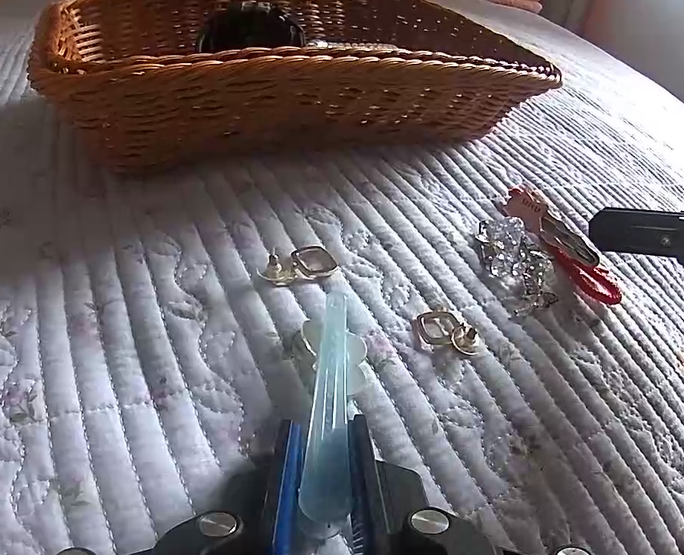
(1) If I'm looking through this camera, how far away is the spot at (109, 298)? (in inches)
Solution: Around 5.6 in
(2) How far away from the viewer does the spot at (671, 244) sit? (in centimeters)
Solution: Around 14.9 cm
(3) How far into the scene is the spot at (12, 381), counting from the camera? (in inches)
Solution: Around 4.4 in
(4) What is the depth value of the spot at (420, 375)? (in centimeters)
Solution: Around 14.4 cm
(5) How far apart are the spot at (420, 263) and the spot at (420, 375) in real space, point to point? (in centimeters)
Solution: Around 5.4 cm
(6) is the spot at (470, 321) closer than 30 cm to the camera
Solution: Yep
